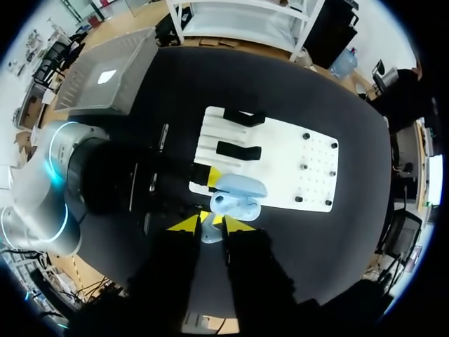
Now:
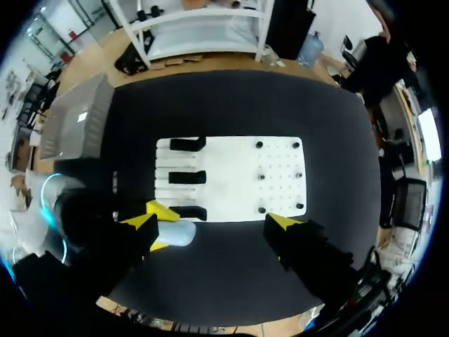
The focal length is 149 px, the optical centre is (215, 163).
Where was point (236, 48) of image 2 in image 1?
[273, 43]
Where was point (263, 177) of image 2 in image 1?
[305, 167]
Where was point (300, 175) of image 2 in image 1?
[334, 174]
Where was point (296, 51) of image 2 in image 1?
[330, 61]
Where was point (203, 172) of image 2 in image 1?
[258, 148]
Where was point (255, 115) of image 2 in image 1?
[304, 108]
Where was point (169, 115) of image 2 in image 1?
[222, 85]
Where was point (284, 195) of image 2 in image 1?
[318, 189]
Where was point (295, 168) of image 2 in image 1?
[330, 166]
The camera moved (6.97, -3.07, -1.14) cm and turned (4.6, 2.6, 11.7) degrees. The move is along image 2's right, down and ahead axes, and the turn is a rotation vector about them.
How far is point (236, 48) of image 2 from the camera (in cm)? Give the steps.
Same point in image 1: (273, 43)
Lens distortion: too large to triangulate
Depth ≈ 107.8 cm
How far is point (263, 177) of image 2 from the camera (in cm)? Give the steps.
Same point in image 1: (305, 167)
Lens distortion: too large to triangulate
Depth ≈ 25.5 cm
